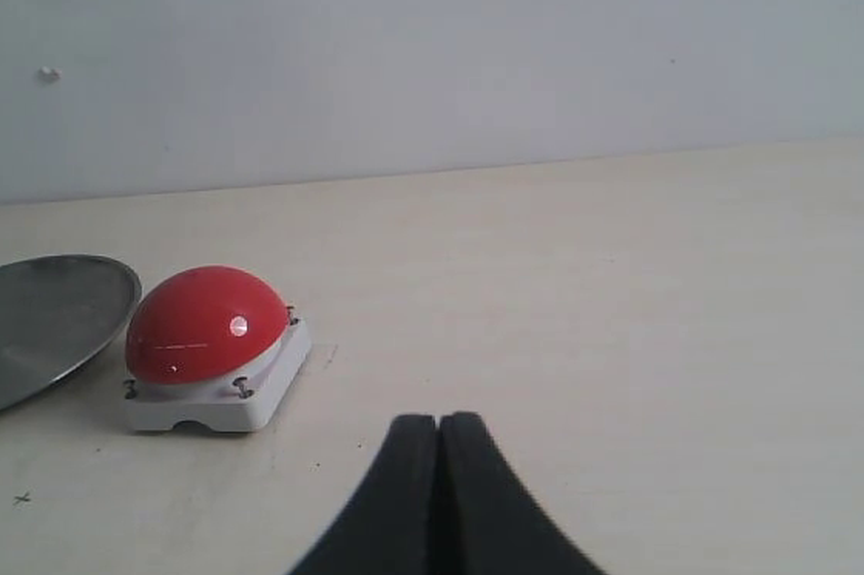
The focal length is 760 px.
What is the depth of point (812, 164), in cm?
62.4
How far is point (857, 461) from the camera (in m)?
0.350
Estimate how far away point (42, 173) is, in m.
0.773
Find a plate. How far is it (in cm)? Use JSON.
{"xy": [16, 326], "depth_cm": 55.8}
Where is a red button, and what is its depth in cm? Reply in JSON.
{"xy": [204, 322], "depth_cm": 41.3}
